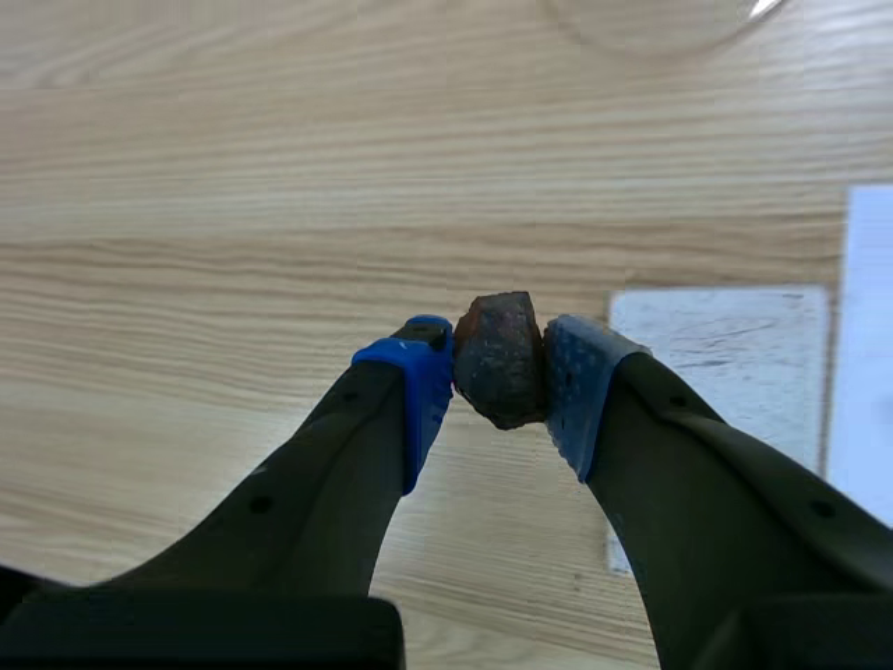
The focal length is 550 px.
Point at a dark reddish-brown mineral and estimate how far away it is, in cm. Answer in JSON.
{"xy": [500, 356], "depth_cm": 13.1}
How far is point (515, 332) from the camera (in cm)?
13.2
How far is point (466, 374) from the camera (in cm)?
13.5
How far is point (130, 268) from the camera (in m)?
0.273
